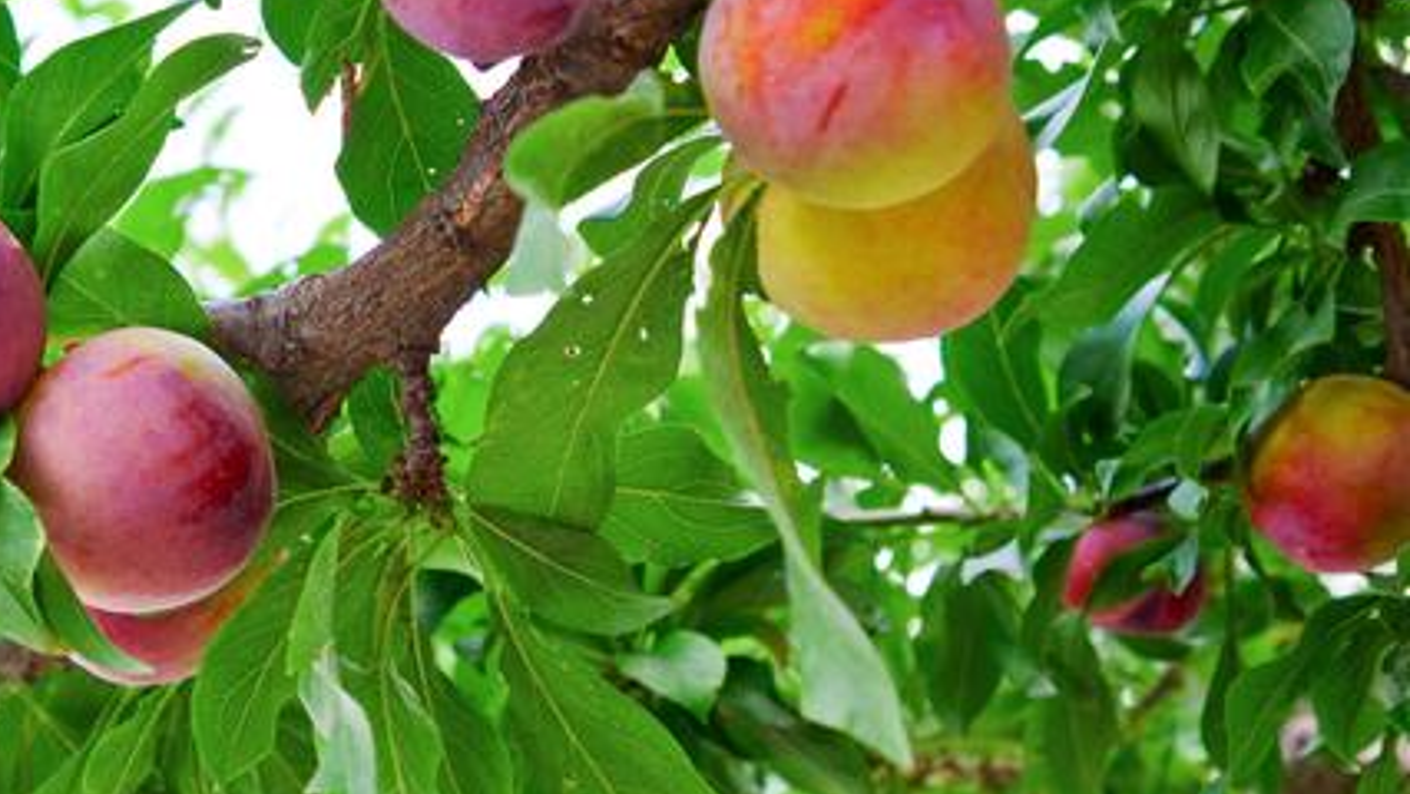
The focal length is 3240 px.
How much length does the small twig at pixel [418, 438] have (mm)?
29 mm
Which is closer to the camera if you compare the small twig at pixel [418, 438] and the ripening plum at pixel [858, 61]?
the ripening plum
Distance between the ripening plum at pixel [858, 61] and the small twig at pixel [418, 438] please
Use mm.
141 mm
